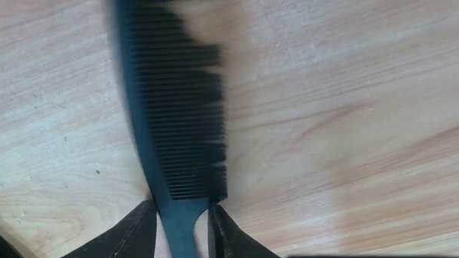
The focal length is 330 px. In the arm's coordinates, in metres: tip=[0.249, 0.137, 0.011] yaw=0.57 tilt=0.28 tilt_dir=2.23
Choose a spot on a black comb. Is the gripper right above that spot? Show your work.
Black comb: at (174, 90)
Spot straight below the gripper: (181, 208)
Gap right in the picture ~ 0.000 m
Gap up in the picture ~ 0.057 m
Picture right, in the arm's axes = (cos(yaw), sin(yaw)) = (cos(0.57), sin(0.57)) = (0.842, 0.540)
Picture up, in the arm's axes = (-sin(yaw), cos(yaw)) = (-0.540, 0.842)
Move = gap right * picture right + gap up * picture up = 0.000 * (0.842, 0.540) + 0.057 * (-0.540, 0.842) = (-0.031, 0.048) m
Target = tip + move = (0.249, 0.137) + (-0.031, 0.048) = (0.218, 0.185) m
Length of the move = sqrt((-0.031)**2 + 0.048**2) = 0.057 m
Lined up (within 0.02 m)? 0.057 >= 0.02, so no
